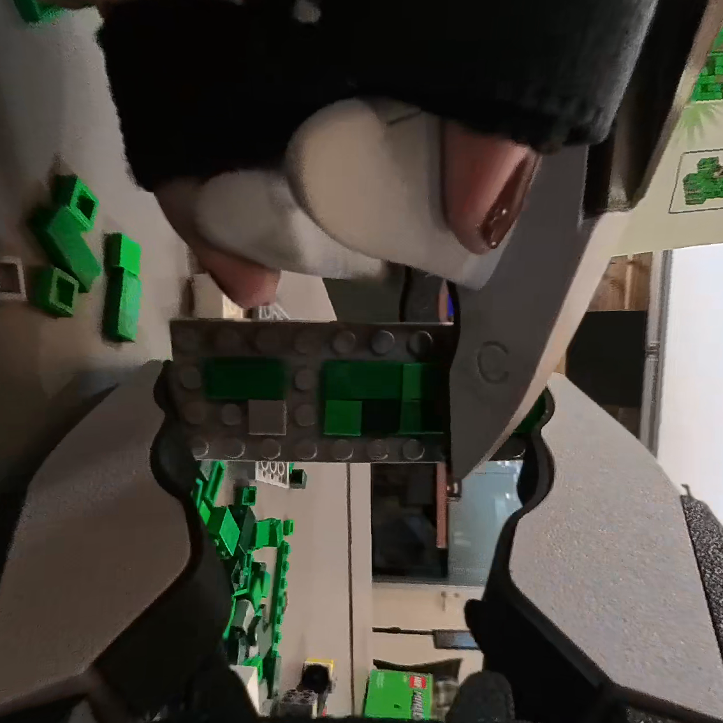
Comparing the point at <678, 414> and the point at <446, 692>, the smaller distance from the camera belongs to the point at <446, 692>.
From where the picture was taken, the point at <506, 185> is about 0.072m away.
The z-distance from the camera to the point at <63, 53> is 0.110m.
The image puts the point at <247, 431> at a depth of 0.116m.
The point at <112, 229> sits 0.125m from the camera.
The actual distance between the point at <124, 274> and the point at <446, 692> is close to 3.342m.
